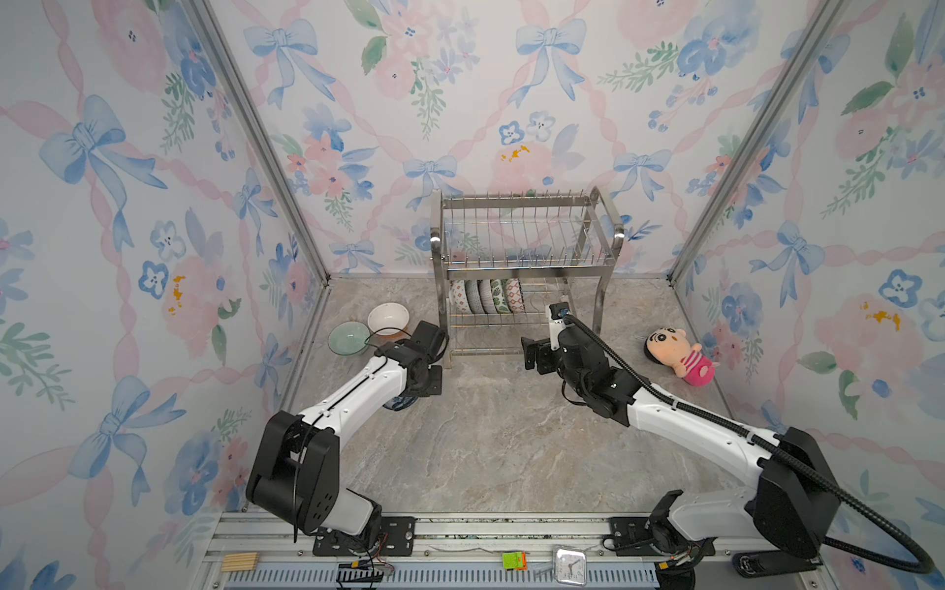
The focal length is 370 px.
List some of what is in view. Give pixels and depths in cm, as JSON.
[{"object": "pink purple glass bowl", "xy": [488, 301], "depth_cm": 102.3}, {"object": "pale green bowl", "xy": [347, 336], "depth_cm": 102.8}, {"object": "blue mesh pattern bowl", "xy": [515, 296], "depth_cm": 102.4}]
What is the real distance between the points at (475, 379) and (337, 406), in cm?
53.7
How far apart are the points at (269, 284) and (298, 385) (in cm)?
28.2
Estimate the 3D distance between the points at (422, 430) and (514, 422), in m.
0.228
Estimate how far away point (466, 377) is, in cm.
99.3
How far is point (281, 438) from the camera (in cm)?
43.9
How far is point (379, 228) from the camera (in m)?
1.122
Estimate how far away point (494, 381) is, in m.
0.988
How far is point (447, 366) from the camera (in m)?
1.003
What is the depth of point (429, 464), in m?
0.848
